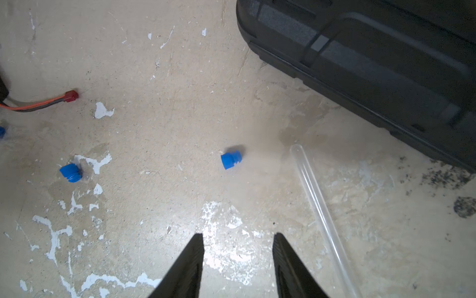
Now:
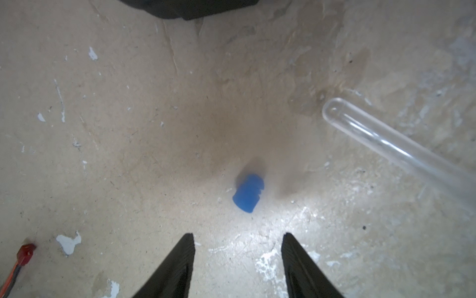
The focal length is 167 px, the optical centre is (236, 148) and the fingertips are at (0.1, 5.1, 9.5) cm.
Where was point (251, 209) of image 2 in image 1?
[226, 168]
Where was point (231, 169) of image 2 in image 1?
[229, 142]
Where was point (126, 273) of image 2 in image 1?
[122, 155]
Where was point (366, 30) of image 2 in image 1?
[331, 127]
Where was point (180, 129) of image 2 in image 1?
[219, 102]
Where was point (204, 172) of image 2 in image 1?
[214, 133]
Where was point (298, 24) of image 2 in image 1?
[306, 101]
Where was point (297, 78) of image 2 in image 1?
[290, 124]
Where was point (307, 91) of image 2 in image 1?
[291, 133]
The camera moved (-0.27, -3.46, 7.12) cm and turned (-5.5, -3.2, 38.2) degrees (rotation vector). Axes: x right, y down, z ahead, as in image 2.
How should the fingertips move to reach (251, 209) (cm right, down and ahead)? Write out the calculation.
Match in image 1: (226, 168)
Lens distortion: small
Corrected for the turn = (226, 168) rotated by (5.5, 3.2, -38.2) degrees = (244, 152)
Shift in y = 152 − 209 = -57 px
Pixels from centre = 152 − 148 = 4 px
Depth = (focal length × move down − pixels from centre × move ahead) / shift = (167 × (-3.46) − 4 × 7.12) / (-57) = (-577.82 − 28.48) / (-57) = -606.3 / (-57) = 10.6 cm
Right of the camera ≈ 0.9 cm
Down from the camera ≈ 3.6 cm
From the fingertips = (right, down, depth) − fingertips = (0.9, 3.6, 10.6) − (0.1, 5.1, 9.5) = (0.8, -1.5, 1.1) cm
Between the fingers? no
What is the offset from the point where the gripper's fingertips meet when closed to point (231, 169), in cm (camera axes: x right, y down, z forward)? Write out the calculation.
Match in image 1: (229, 142)
Lens distortion: small
Corrected for the turn = (229, 142) rotated by (5.5, 3.2, -38.2) degrees = (230, 130)
Shift in y = 130 − 169 = -39 px
Pixels from centre = 130 − 148 = -18 px
Depth = (focal length × move down − pixels from centre × move ahead) / shift = (167 × (-3.46) − (-18) × 7.12) / (-39) = (-577.82 − (-128.16)) / (-39) = -449.66 / (-39) = 11.5 cm
Right of the camera = (x − centre x) × depth / focal length = (231 − 236) × 11.5 / 167 = -0.3 cm
Down from the camera = (y − centre y) × depth / focal length = (169 − 148) × 11.5 / 167 = 1.4 cm
From the fingertips = (right, down, depth) − fingertips = (-0.3, 1.4, 11.5) − (0.1, 5.1, 9.5) = (-0.4, -3.7, 2.0) cm
Between the fingers? no
